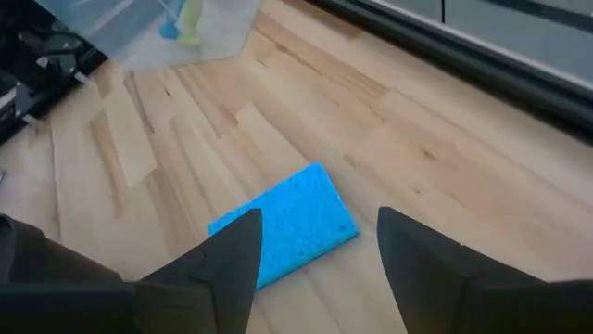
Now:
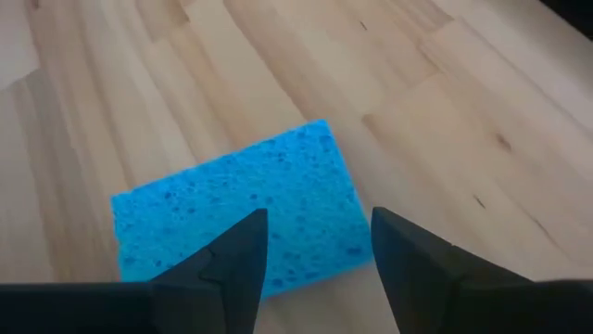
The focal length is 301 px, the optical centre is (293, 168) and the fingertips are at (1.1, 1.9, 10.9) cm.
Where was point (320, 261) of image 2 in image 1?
[323, 237]
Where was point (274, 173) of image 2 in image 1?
[293, 194]
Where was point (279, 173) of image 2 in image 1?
[296, 194]
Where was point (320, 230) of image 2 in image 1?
[322, 220]
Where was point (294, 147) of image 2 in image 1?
[302, 179]
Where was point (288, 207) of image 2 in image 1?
[303, 211]
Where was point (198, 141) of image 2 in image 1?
[250, 188]
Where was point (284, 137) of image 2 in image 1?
[297, 174]
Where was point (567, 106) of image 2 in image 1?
[466, 128]
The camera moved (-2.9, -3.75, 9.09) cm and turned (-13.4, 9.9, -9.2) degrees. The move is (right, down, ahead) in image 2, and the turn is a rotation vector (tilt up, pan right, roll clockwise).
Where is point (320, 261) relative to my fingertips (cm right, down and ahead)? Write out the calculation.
Same point in image 1: (323, 237)
Lens distortion: small
Without the rotation = (323, 237) rotated by (13.4, -9.9, 9.2) degrees = (265, 165)
Disparity in y = 165 - 261 = -96 px
Pixels from centre = 165 - 168 = -3 px
Depth = (focal length * move down - pixels from centre * move ahead) / disparity = (301 * (-3.75) - (-3) * 9.09) / (-96) = (-1128.75 - (-27.27)) / (-96) = -1101.48 / (-96) = 11.5 cm
Right of the camera = (x - centre x) * depth / focal length = (320 - 293) * 11.5 / 301 = 1.0 cm
Down from the camera = (y - centre y) * depth / focal length = (261 - 168) * 11.5 / 301 = 3.6 cm
Offset = (right, down, depth) - fingertips = (1.0, 3.6, 11.5) - (1.1, 1.9, 10.9) = (-0.1, 1.7, 0.6) cm
Between the fingers? maybe
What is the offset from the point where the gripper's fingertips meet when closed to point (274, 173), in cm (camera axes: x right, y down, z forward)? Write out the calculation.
Same point in image 1: (293, 194)
Lens distortion: small
Without the rotation = (293, 194) rotated by (13.4, -9.9, 9.2) degrees = (242, 119)
Disparity in y = 119 - 173 = -54 px
Pixels from centre = 119 - 168 = -49 px
Depth = (focal length * move down - pixels from centre * move ahead) / disparity = (301 * (-3.75) - (-49) * 9.09) / (-54) = (-1128.75 - (-445.41)) / (-54) = -683.34 / (-54) = 12.7 cm
Right of the camera = (x - centre x) * depth / focal length = (274 - 293) * 12.7 / 301 = -0.8 cm
Down from the camera = (y - centre y) * depth / focal length = (173 - 168) * 12.7 / 301 = 0.2 cm
Offset = (right, down, depth) - fingertips = (-0.8, 0.2, 12.7) - (1.1, 1.9, 10.9) = (-1.9, -1.7, 1.8) cm
Between the fingers? no
